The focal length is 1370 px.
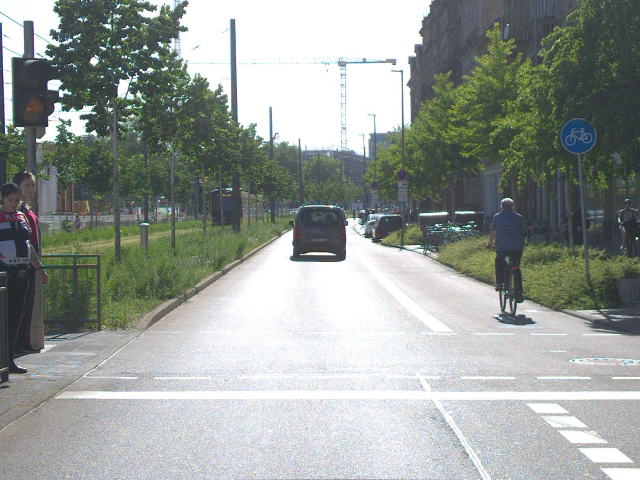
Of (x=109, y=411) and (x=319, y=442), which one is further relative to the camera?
(x=109, y=411)

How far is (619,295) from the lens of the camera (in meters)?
22.3

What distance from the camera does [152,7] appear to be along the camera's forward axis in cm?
2390

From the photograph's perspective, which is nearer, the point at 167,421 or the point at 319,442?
the point at 319,442

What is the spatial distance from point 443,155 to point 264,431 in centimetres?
5574

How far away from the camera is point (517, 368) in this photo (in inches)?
532

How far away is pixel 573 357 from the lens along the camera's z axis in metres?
14.8

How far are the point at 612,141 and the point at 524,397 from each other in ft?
40.8

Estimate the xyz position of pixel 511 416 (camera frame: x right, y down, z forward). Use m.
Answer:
(1.45, 1.34, 10.43)

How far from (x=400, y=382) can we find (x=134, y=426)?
315 centimetres

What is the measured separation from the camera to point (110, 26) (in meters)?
24.7

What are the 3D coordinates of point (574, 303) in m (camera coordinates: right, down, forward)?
(4.18, 1.04, 22.48)

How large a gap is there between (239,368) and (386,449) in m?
4.75

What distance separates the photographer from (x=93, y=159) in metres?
74.4

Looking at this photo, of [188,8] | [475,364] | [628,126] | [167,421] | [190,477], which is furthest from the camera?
[188,8]

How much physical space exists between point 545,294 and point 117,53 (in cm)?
880

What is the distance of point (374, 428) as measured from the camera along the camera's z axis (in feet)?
32.1

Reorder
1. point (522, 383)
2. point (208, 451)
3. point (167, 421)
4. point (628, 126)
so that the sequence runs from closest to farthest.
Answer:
point (208, 451) → point (167, 421) → point (522, 383) → point (628, 126)

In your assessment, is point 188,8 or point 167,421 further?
point 188,8

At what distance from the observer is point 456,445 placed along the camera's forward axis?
9089 mm

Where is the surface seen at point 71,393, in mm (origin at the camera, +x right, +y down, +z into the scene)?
(-2117, 1293, 11686)

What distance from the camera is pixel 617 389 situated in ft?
39.3

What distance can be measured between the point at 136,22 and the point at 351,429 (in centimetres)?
1554
